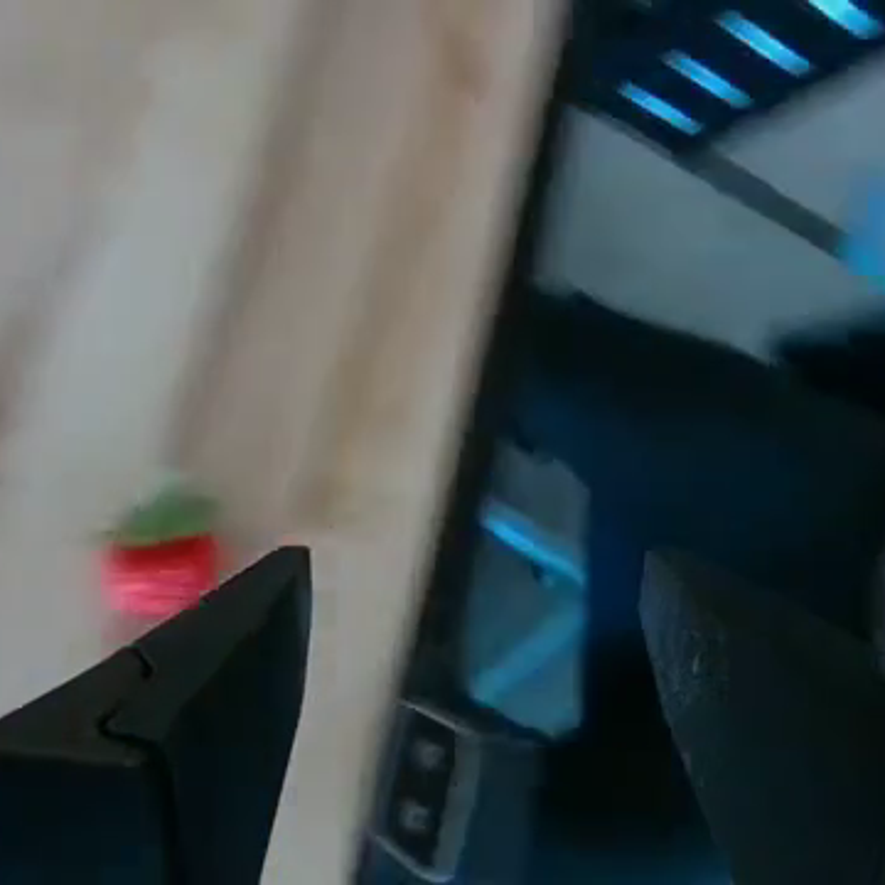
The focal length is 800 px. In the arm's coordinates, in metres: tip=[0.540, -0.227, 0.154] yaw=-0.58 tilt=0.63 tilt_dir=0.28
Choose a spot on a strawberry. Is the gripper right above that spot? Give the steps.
Strawberry: pixel (161, 564)
Spot straight below the gripper: (256, 563)
Gap right in the picture ≈ -0.027 m
Gap up in the picture ≈ 0.000 m
Picture right, in the arm's axes = (cos(yaw), sin(yaw)) = (cos(-0.58), sin(-0.58)) = (0.836, -0.548)
Picture up, in the arm's axes = (-sin(yaw), cos(yaw)) = (0.548, 0.836)
Move = gap right * picture right + gap up * picture up = -0.027 * (0.836, -0.548) + 0.000 * (0.548, 0.836) = (-0.023, 0.015) m
Target = tip + move = (0.540, -0.227) + (-0.023, 0.015) = (0.517, -0.212) m
Distance to move = sqrt((-0.023)^2 + 0.015^2) = 0.027 m
Lined up (within 0.02 m)? 0.027 >= 0.02, so no
